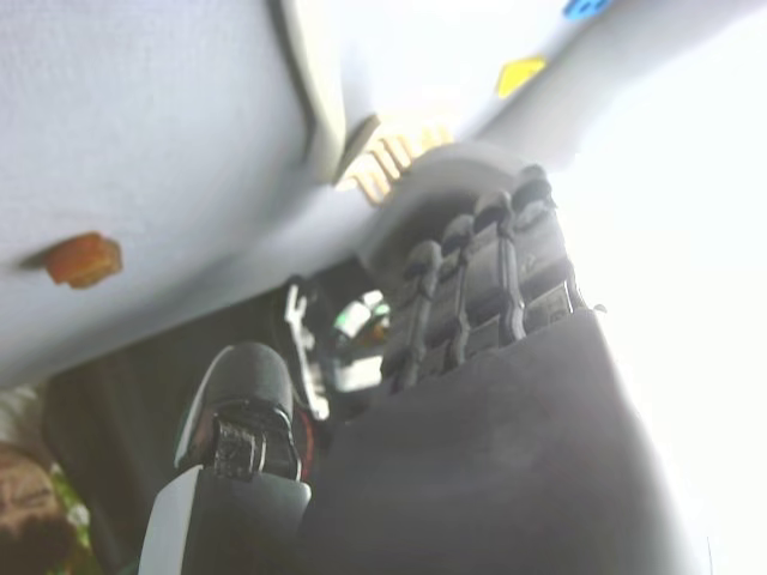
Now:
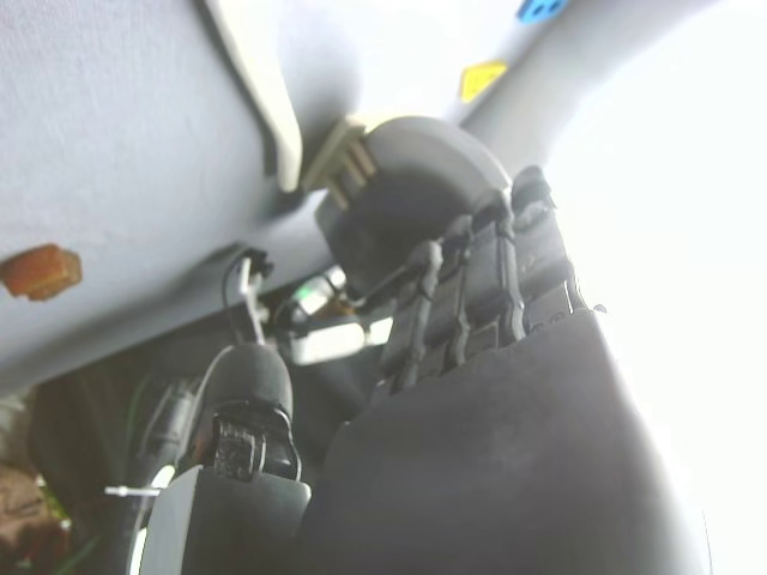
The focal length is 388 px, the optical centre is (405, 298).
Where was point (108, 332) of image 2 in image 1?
[133, 321]
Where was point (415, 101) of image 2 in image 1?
[453, 95]
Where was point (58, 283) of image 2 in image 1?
[99, 271]
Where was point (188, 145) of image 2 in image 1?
[236, 136]
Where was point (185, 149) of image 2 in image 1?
[233, 139]
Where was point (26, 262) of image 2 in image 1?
[70, 250]
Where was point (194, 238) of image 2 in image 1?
[227, 230]
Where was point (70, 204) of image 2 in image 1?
[117, 192]
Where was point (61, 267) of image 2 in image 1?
[104, 256]
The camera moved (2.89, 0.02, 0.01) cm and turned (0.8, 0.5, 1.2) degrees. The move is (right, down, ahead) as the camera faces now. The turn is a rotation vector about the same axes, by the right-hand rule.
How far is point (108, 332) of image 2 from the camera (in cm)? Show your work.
Match in image 1: (133, 321)
Lens distortion: small
Without the rotation = (133, 321) rotated by (-0.8, -0.5, -1.2) degrees = (128, 332)
Parallax in x = 128 − 108 = 20 px
Pixels from centre = 128 − 405 = -277 px
Depth = (focal length × move right − pixels from centre × move ahead) / parallax = (388 × 2.89 − (-277) × 0.01) / 20 = (1121.32 − (-2.77)) / 20 = 1124.09 / 20 = 56.2 cm
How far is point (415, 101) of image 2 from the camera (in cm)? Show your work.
Match in image 1: (453, 95)
Lens distortion: small
Without the rotation = (453, 95) rotated by (-0.8, -0.5, -1.2) degrees = (445, 101)
Parallax in x = 445 − 415 = 30 px
Pixels from centre = 445 − 405 = 40 px
Depth = (focal length × move right − pixels from centre × move ahead) / parallax = (388 × 2.89 − 40 × 0.01) / 30 = (1121.32 − 0.4) / 30 = 1120.92 / 30 = 37.4 cm
